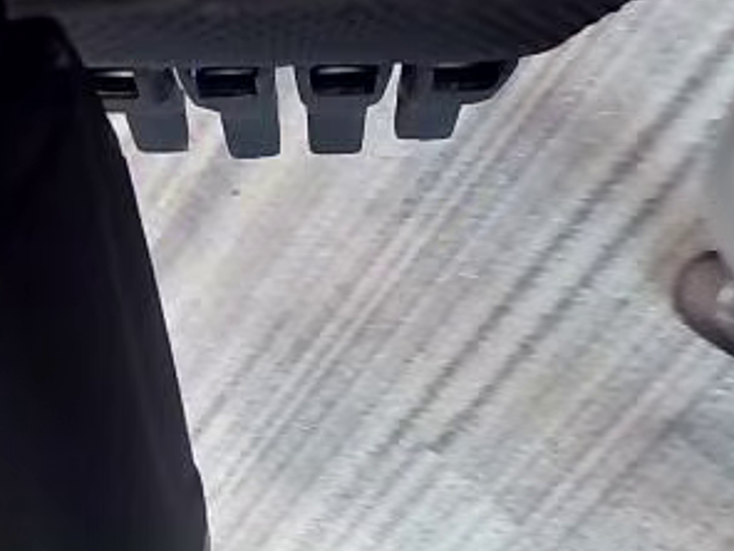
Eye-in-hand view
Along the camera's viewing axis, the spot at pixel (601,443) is 56 cm out.
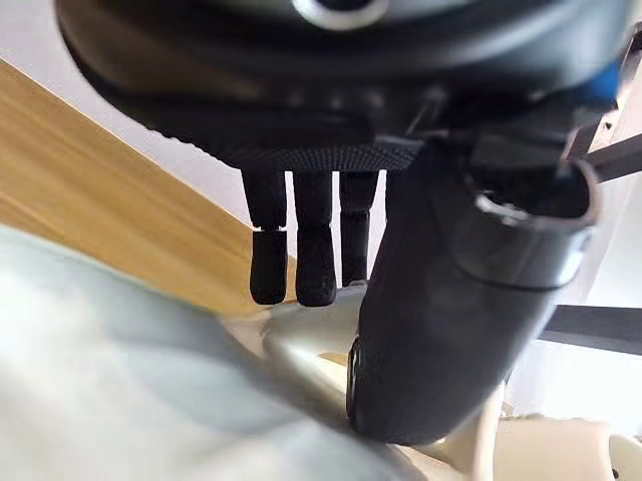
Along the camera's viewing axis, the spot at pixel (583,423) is 16 cm out.
